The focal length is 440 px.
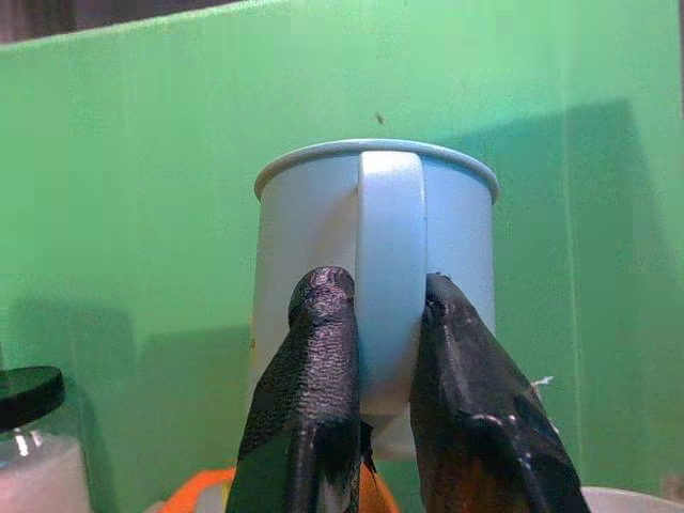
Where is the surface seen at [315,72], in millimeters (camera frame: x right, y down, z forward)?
(-25, -159, 373)

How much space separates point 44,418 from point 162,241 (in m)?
0.172

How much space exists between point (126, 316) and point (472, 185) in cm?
36.9

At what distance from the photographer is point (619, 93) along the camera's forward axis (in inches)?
13.54

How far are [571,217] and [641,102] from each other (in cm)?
10.5

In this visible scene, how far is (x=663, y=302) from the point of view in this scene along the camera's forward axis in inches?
13.75

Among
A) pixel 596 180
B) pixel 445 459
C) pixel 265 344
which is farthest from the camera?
pixel 596 180

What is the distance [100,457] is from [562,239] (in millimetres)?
456

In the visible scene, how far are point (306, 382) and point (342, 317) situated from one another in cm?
1.5

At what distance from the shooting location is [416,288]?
0.262 feet

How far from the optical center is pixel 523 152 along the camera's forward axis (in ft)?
1.164

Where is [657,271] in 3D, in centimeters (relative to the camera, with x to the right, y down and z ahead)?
(25.3, 1.2, 34.8)

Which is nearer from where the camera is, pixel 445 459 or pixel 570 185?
pixel 445 459

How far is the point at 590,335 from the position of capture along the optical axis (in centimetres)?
35.5

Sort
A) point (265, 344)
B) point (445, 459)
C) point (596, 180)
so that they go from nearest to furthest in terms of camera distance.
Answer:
point (445, 459) → point (265, 344) → point (596, 180)

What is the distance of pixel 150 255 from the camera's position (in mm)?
394

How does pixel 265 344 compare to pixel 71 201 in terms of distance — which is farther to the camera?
pixel 71 201

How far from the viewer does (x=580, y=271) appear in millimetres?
354

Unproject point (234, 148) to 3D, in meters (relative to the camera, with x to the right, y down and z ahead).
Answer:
(-0.098, -0.097, 0.384)

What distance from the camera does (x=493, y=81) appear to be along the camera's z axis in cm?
35.5

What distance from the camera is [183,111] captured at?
0.388 metres

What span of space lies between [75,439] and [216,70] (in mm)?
351
